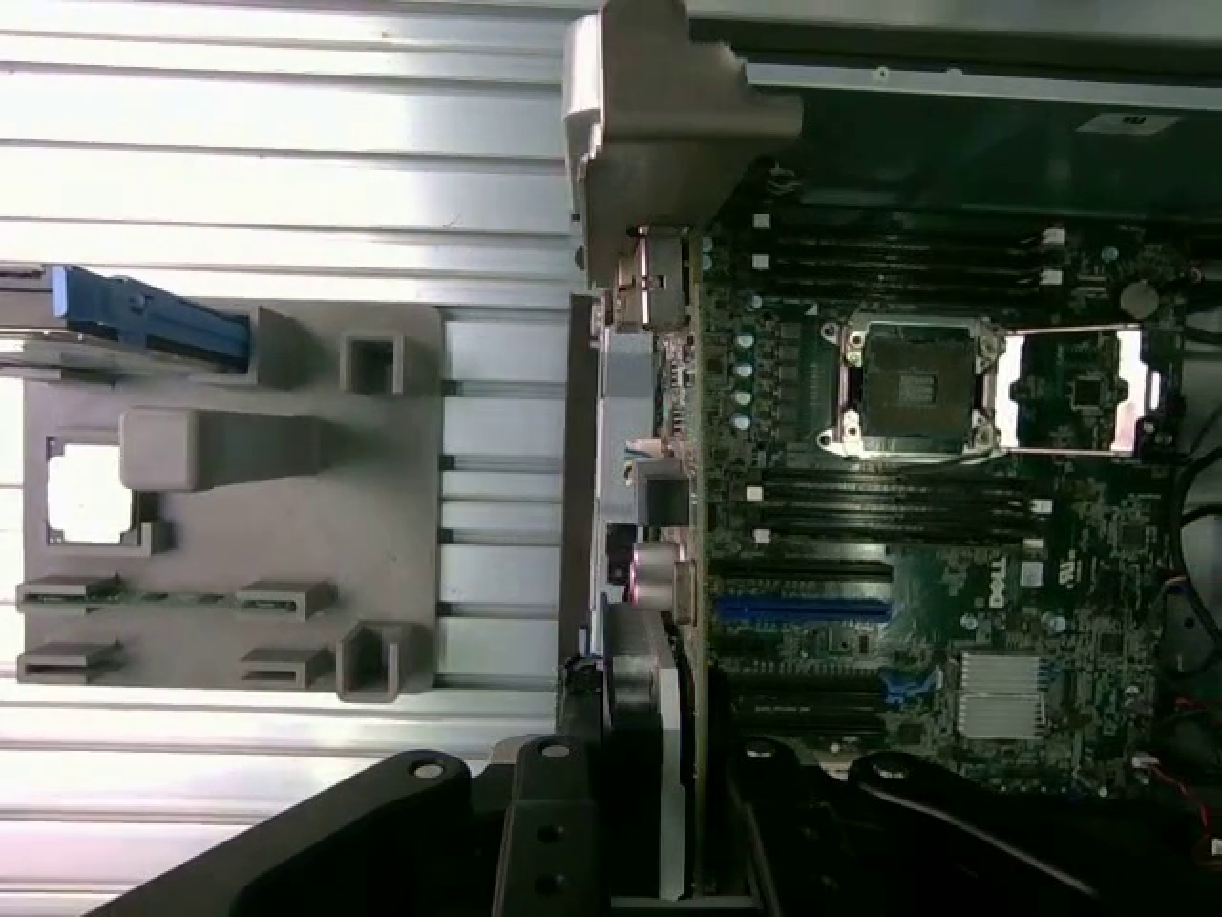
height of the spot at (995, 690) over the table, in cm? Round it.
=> 2 cm
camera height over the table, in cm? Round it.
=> 40 cm
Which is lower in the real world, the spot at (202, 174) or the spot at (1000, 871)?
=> the spot at (202, 174)
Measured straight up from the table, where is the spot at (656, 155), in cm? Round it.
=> 30 cm
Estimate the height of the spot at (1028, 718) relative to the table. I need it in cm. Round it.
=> 2 cm
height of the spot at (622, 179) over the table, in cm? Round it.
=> 29 cm
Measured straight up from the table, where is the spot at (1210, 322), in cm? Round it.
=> 0 cm
